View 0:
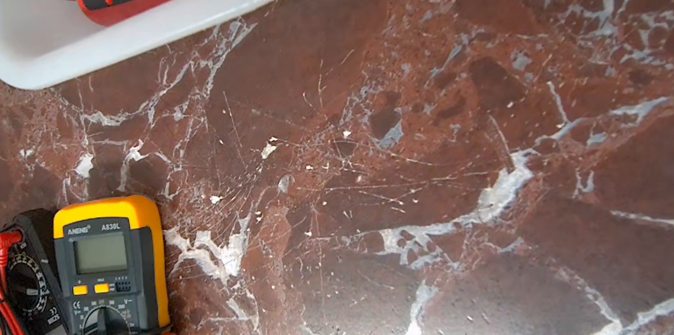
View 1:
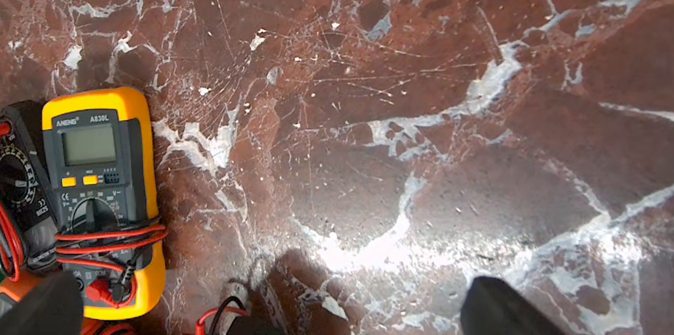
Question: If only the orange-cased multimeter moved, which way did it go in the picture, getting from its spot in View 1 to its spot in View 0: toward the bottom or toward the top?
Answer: toward the bottom

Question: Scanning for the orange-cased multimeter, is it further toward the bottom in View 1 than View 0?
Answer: no

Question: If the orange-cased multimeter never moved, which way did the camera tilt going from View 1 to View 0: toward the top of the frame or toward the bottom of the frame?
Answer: toward the top of the frame

